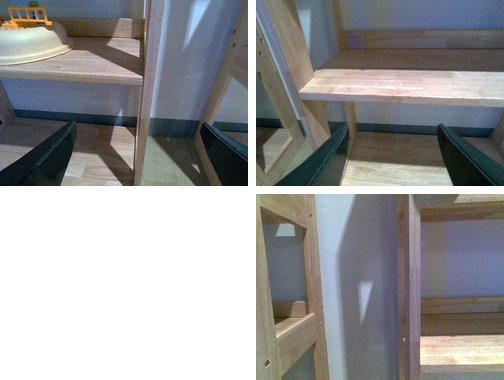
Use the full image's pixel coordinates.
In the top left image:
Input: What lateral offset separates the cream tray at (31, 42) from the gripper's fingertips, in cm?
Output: 17.3 cm to the left
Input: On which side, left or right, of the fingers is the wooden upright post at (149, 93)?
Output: right
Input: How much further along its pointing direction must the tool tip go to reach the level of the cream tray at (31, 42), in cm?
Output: about 20.5 cm
